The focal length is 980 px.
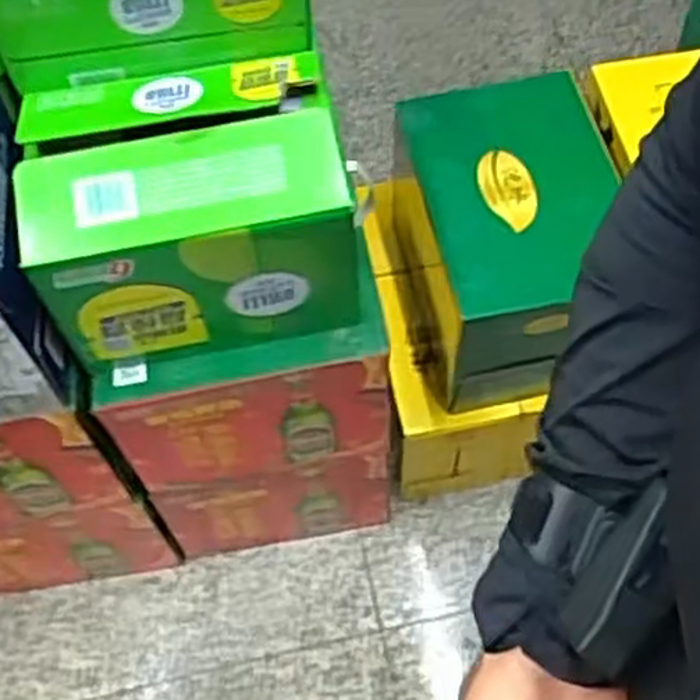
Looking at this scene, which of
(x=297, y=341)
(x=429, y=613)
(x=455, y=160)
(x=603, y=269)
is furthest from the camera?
(x=429, y=613)

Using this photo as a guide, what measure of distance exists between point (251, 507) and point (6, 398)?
0.477 m

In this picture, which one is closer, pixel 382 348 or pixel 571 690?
pixel 571 690

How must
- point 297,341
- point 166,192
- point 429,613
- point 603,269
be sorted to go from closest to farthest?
point 603,269 < point 166,192 < point 297,341 < point 429,613

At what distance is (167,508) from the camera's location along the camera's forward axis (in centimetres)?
126.8

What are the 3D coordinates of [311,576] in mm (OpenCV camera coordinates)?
(-56, 308, 1464)

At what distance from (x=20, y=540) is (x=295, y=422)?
16.79 inches

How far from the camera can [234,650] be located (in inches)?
56.06

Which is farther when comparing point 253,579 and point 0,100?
point 253,579

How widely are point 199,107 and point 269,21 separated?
0.103 metres

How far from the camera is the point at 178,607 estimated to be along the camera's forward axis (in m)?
1.453

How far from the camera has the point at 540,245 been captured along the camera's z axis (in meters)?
1.051

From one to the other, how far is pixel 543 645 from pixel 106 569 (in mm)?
1095

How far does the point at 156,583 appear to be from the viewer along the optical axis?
1.464 m

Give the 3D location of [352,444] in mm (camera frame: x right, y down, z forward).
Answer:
(3, 104, 1187)

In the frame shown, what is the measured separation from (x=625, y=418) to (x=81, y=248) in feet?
1.687

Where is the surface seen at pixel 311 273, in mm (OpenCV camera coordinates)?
(-35, -71, 879)

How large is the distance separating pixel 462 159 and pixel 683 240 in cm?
73.0

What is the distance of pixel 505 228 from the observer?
1.070 meters

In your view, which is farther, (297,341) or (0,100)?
(297,341)

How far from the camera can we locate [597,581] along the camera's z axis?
41.2 centimetres

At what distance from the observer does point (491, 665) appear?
46.0 centimetres

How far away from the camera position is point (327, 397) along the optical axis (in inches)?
41.60
